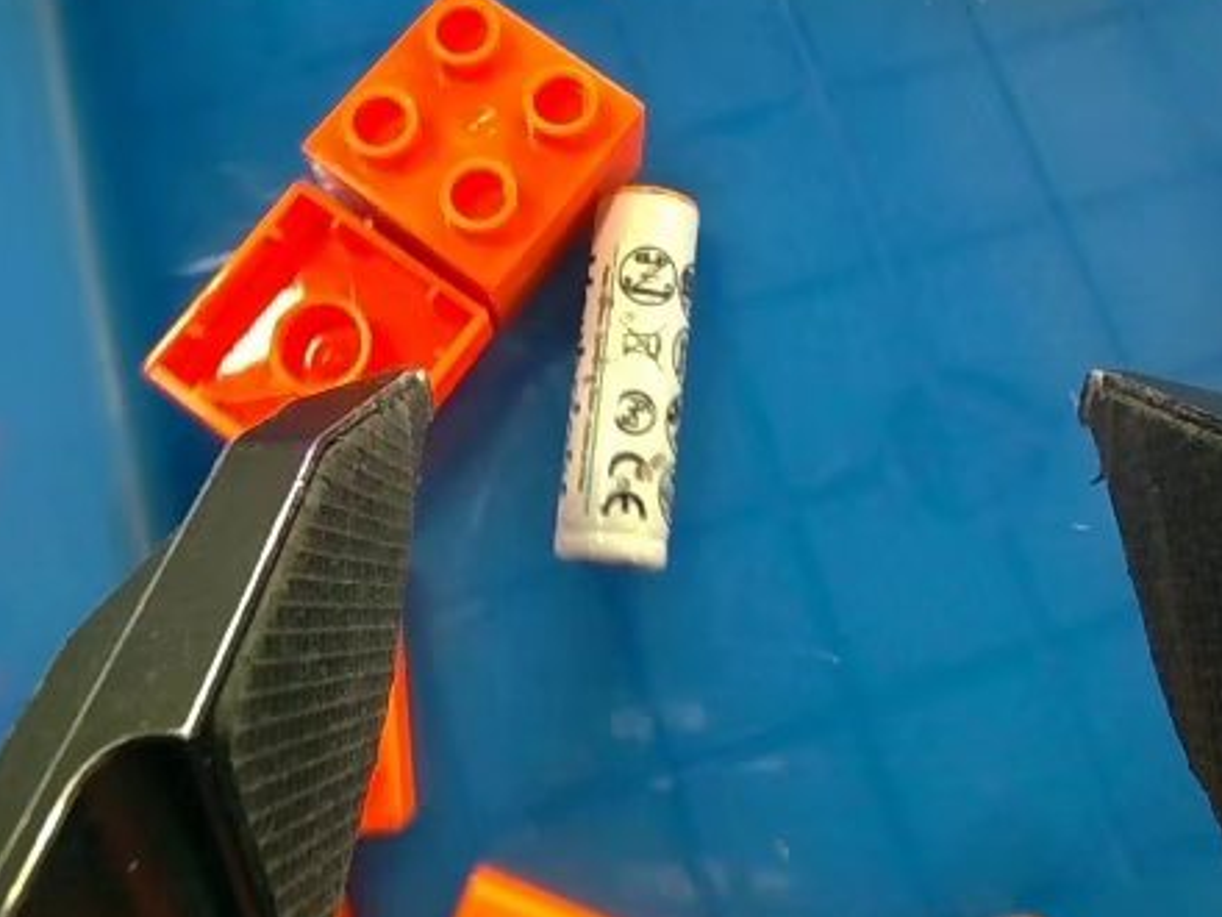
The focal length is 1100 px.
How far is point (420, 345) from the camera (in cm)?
13.5
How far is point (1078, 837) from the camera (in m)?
0.13
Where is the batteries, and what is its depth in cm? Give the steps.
Location: (634, 382)
Endpoints: (609, 563), (646, 187)
Size in the image = √((646 - 609)² + (563 - 187)²) = 378 px
Physical size ≈ 4.8 cm
Depth = focal length × physical size / size in the image = 1100 × 4.8 / 378 = 14.0 cm
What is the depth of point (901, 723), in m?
0.14
